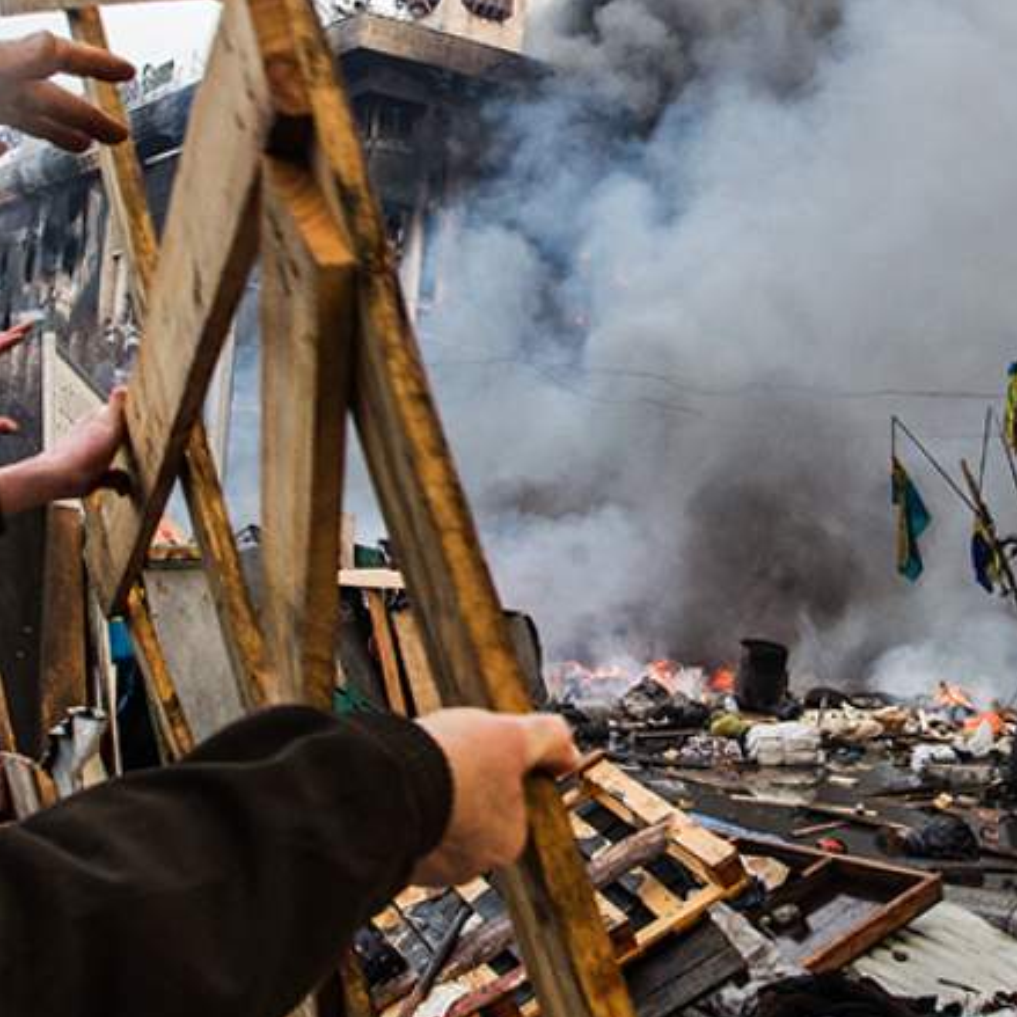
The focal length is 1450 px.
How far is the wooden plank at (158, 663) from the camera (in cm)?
283.4
